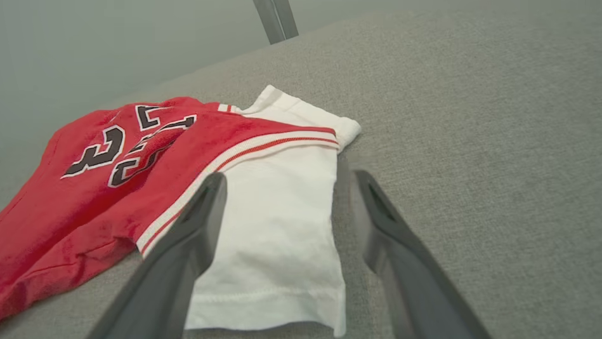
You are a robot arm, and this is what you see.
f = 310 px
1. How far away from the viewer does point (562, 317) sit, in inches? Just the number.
6.0
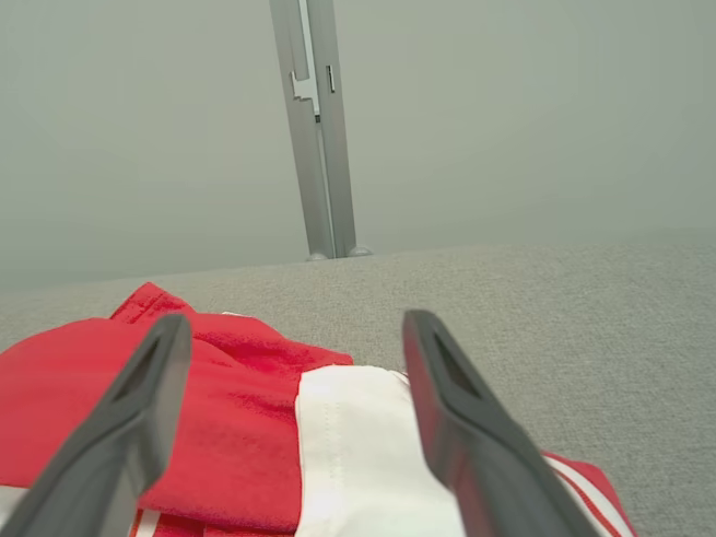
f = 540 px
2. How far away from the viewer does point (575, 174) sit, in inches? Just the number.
30.8
